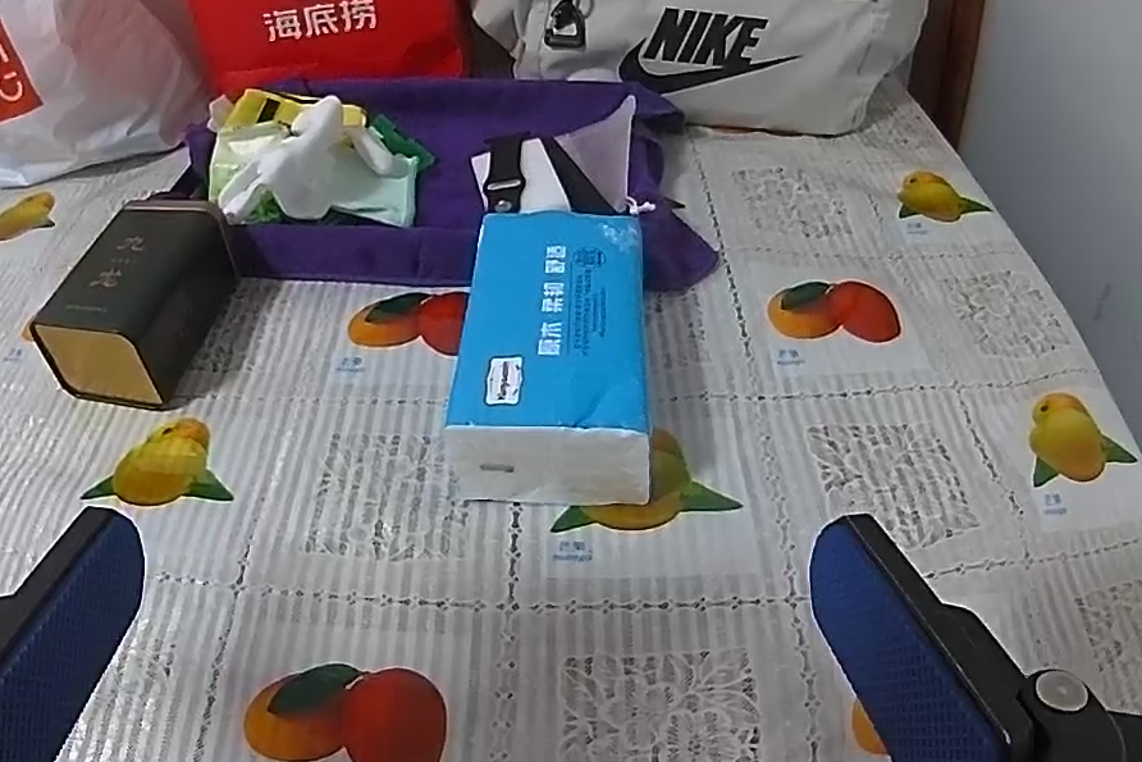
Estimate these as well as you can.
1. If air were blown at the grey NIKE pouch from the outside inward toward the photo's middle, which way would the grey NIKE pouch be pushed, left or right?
left
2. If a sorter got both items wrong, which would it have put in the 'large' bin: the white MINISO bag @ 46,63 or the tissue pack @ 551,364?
the tissue pack
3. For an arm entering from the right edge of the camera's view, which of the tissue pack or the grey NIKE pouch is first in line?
the grey NIKE pouch
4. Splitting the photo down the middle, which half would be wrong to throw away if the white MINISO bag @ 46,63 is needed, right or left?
left
